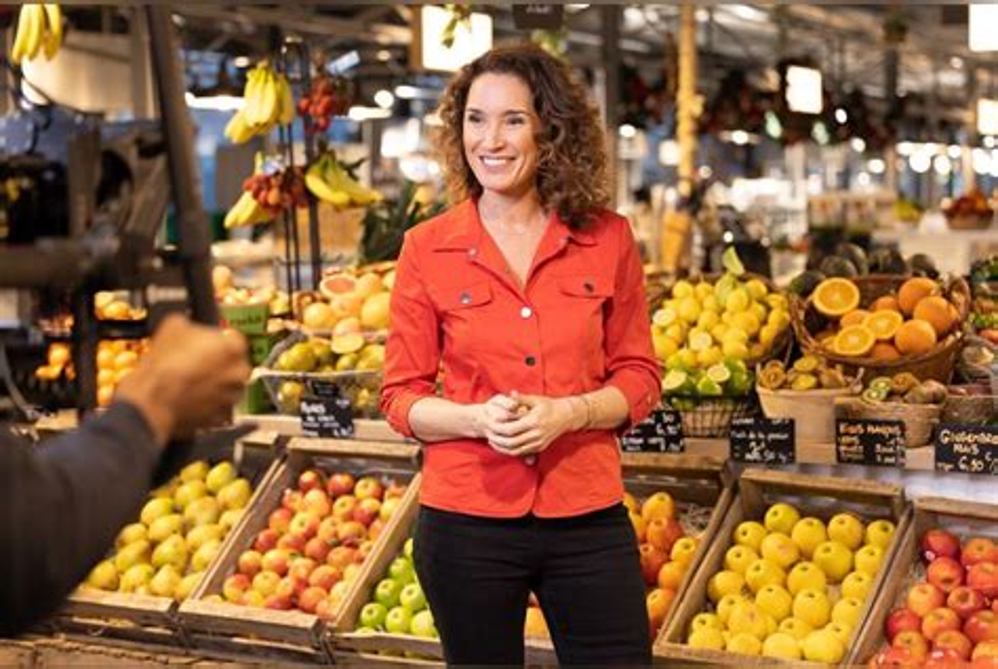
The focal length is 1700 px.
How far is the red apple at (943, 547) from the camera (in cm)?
376.5
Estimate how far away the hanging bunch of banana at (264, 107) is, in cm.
538.3
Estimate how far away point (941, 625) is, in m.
3.584
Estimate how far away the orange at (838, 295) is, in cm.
430.9
